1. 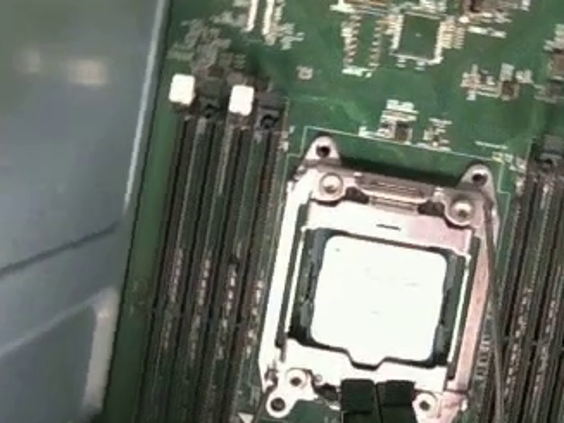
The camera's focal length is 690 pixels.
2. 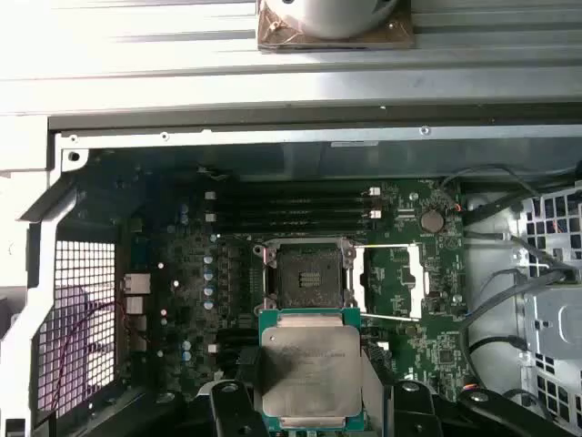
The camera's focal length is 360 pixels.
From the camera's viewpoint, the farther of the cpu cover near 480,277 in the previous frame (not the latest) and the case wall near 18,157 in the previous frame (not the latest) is the cpu cover.
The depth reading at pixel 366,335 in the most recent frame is 0.319 m.
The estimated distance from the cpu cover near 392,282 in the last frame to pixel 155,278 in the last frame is 0.214 m.
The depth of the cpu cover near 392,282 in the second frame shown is 0.330 m.
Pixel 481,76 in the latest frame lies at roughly 0.366 m from the camera.
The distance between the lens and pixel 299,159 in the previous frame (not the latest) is 0.245 m.
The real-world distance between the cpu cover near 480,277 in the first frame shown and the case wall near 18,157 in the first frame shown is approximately 0.156 m.
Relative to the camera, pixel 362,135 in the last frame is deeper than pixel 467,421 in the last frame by 0.085 m.
